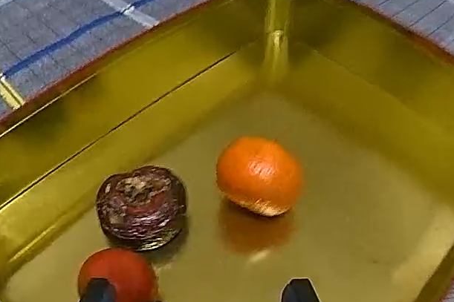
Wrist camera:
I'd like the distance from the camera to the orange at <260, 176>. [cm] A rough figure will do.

I'd say 19 centimeters.

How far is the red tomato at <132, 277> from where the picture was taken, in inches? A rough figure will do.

It's roughly 6 inches from the lens.

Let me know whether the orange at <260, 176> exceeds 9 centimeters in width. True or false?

false

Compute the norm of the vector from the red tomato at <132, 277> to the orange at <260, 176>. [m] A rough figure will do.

They're about 0.07 meters apart.

